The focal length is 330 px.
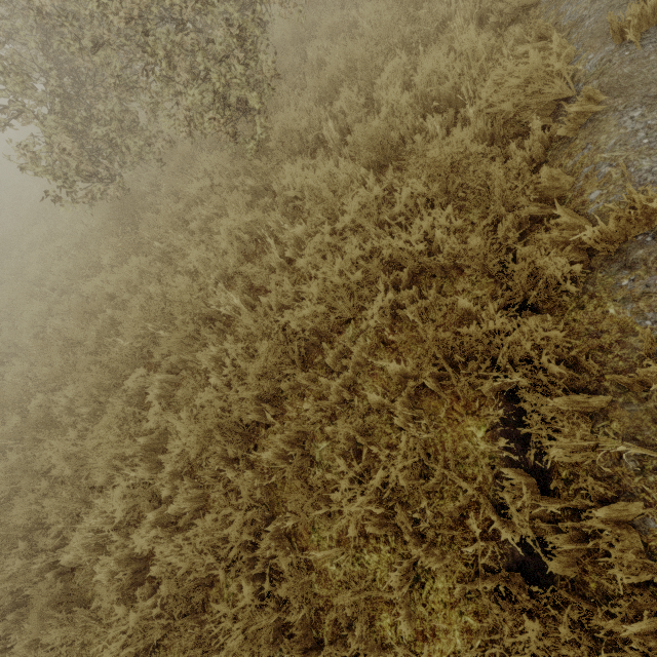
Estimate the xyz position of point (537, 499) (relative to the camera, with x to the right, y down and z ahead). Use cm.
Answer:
(137, 112, 215)

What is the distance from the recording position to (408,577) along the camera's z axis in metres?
2.41

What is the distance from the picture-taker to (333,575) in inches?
107

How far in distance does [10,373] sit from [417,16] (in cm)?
932

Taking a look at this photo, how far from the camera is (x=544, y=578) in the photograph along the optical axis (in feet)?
6.98

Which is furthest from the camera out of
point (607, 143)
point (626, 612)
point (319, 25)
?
point (319, 25)

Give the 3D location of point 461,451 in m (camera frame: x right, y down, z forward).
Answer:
(1.06, 0.98, 2.63)

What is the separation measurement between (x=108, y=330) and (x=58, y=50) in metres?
4.74

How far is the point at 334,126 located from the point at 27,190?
1495 cm

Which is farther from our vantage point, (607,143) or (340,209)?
(340,209)

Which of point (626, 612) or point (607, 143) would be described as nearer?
point (626, 612)

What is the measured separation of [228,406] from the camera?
366 centimetres

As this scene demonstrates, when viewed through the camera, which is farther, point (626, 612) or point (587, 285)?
point (587, 285)

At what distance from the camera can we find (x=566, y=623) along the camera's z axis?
1.75 metres

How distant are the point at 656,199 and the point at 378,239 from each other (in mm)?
2102

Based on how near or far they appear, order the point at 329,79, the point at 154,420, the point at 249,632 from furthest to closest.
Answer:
the point at 329,79 > the point at 154,420 > the point at 249,632

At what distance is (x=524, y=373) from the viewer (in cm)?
246

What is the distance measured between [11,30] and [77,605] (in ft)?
28.3

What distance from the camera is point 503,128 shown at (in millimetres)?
3656

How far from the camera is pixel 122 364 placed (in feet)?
16.0

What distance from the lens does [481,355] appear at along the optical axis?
263 centimetres

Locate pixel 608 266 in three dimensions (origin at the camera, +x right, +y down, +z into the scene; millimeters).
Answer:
(2046, -454, 2402)

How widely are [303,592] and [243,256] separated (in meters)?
3.99
